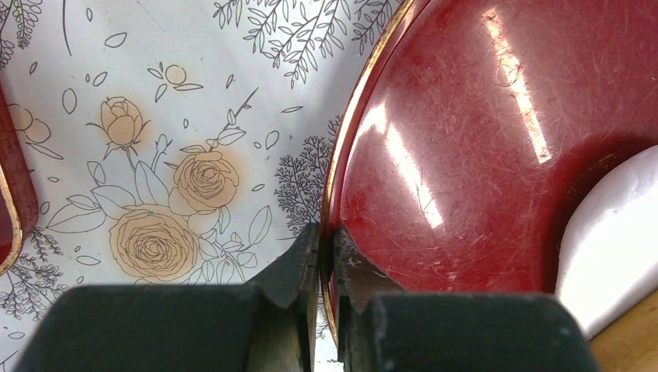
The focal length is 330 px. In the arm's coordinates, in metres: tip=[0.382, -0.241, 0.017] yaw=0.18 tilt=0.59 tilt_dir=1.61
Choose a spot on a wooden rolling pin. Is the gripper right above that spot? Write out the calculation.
Wooden rolling pin: pixel (625, 345)
Going straight down, the gripper lands at: (325, 227)
Gap right in the picture ≈ 0.150 m
Gap up in the picture ≈ -0.061 m
Picture right, in the arm's axes = (cos(yaw), sin(yaw)) = (cos(0.18), sin(0.18)) = (0.984, 0.179)
Picture up, in the arm's axes = (-sin(yaw), cos(yaw)) = (-0.179, 0.984)
Move = gap right × picture right + gap up × picture up = 0.150 × (0.984, 0.179) + (-0.061) × (-0.179, 0.984) = (0.159, -0.033) m
New position = tip + move = (0.382, -0.241) + (0.159, -0.033) = (0.541, -0.274) m
Distance to move = √(0.159² + (-0.033)²) = 0.162 m
Lined up (within 0.02 m)? 0.162 ≥ 0.02, so no
